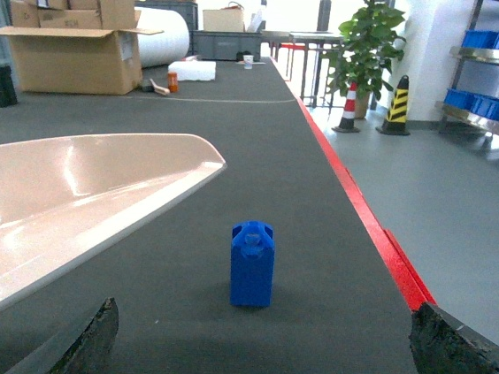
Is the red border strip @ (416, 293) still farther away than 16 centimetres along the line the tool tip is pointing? yep
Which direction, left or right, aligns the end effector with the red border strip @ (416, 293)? right
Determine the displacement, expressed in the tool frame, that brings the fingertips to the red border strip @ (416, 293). right: 20.8 centimetres, down: 21.6 centimetres, forward: 24.5 centimetres
